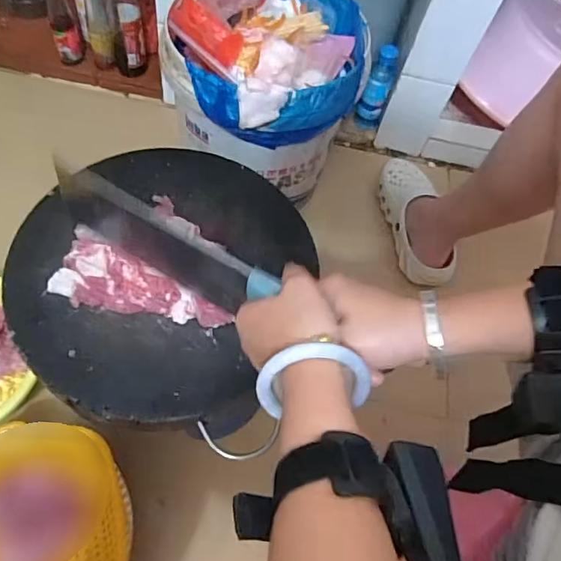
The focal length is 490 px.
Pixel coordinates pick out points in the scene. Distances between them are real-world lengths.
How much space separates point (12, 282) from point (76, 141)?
63.0 cm

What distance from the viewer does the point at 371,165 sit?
984 millimetres

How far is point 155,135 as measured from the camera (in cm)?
99.8

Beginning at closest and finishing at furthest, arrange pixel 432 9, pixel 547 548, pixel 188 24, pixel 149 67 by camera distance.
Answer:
pixel 547 548, pixel 188 24, pixel 432 9, pixel 149 67

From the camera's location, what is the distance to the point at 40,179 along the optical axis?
3.178ft

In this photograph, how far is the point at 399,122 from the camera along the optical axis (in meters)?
0.942

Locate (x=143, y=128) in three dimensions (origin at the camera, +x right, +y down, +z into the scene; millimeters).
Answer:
(-292, -325, 1001)

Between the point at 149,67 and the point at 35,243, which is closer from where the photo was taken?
the point at 35,243

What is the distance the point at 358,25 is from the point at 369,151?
0.358 m

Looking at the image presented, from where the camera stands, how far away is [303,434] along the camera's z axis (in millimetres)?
268

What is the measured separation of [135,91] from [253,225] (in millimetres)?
652

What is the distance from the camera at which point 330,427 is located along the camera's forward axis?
0.895 ft

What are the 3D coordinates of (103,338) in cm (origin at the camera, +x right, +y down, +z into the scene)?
(-16.3, 5.3, 44.1)

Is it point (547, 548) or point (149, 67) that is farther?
point (149, 67)

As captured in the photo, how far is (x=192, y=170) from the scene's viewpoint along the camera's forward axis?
1.825 feet

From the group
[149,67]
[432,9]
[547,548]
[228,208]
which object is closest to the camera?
[547,548]

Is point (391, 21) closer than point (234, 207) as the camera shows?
No

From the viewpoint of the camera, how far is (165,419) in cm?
42.0

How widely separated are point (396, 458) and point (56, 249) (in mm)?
374

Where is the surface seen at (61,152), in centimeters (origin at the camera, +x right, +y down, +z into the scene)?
(-46.2, -27.1, 98.1)

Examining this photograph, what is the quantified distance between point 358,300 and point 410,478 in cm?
11.6

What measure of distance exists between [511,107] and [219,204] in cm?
74.8

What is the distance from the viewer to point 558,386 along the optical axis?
0.315 metres
